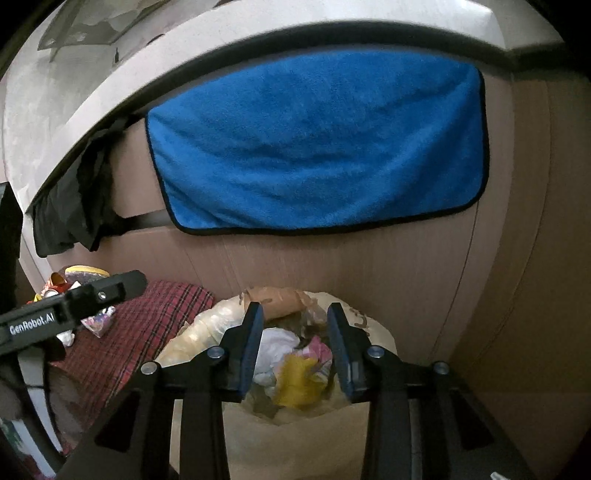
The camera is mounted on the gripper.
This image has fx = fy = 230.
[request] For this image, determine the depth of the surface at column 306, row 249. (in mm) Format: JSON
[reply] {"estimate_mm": 248}
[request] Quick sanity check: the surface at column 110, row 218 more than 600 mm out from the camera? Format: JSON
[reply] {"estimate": false}
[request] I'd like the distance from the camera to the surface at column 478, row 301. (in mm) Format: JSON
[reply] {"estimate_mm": 238}
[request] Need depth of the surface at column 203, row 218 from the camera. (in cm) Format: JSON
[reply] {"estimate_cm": 23.9}
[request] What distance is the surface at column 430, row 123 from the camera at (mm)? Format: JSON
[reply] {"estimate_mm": 145}
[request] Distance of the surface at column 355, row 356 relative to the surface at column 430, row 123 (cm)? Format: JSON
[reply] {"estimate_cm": 18.8}
